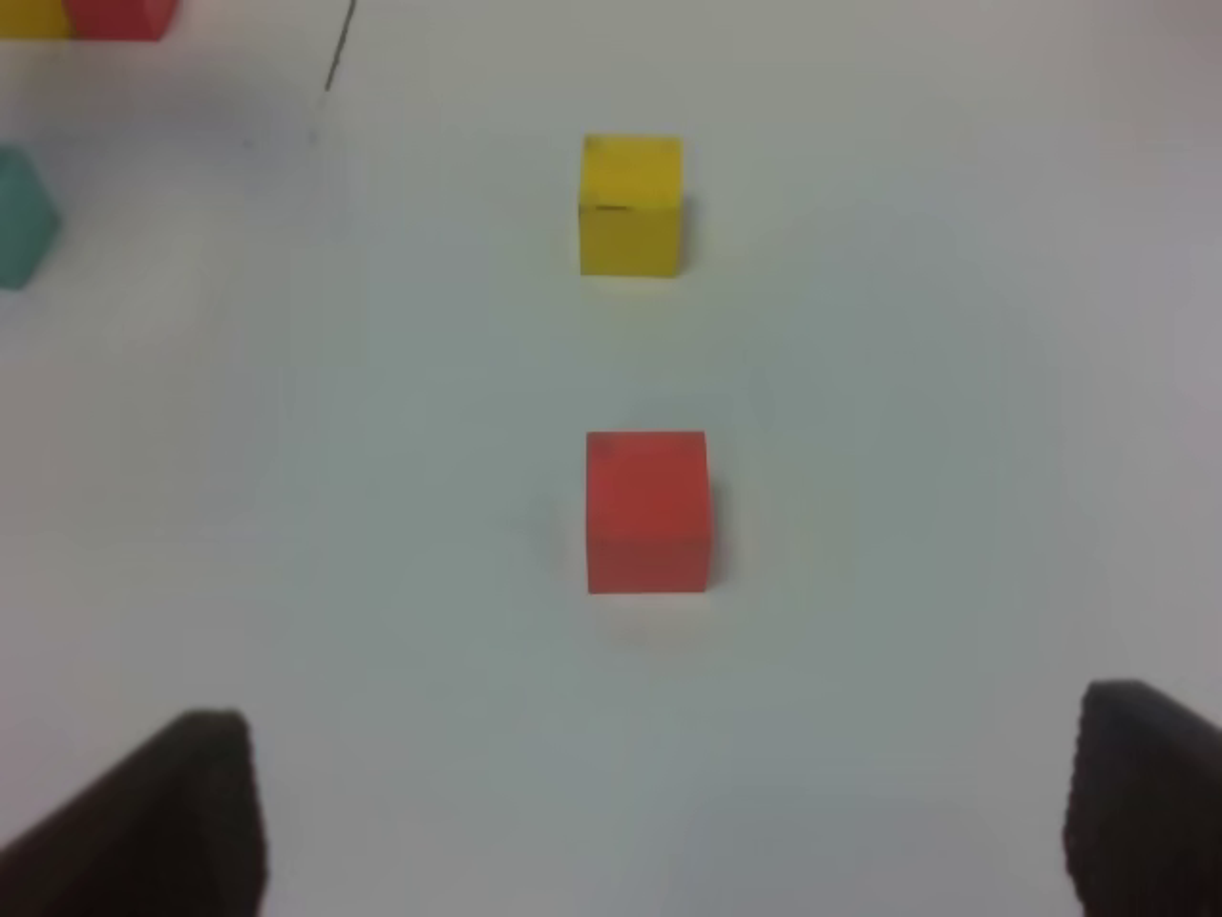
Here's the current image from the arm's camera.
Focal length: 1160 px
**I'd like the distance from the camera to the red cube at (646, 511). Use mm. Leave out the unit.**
367

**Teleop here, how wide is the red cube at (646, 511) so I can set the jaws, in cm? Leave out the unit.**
4.0

